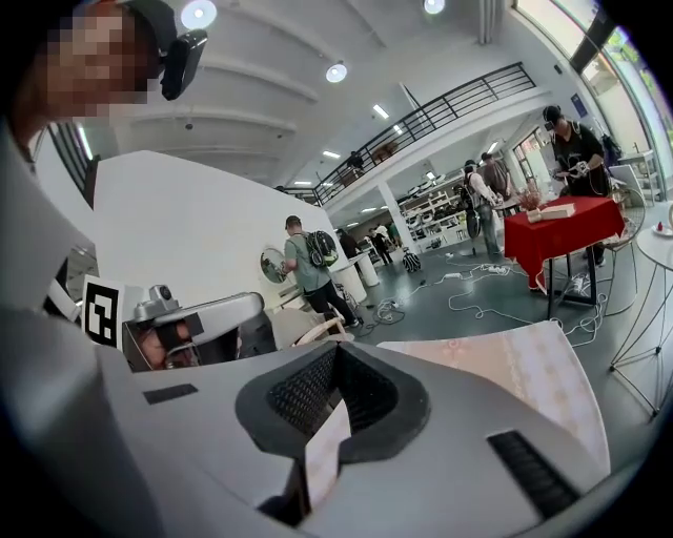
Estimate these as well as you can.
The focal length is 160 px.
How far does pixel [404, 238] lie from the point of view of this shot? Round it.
4.1 m
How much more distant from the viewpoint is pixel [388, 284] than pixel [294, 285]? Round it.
0.6 m
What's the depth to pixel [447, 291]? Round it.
1.8 m
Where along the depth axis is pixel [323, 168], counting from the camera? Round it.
7.3 m
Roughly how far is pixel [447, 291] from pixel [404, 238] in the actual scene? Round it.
2.6 m
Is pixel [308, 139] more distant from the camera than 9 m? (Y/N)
N
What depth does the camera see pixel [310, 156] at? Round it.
5.3 m
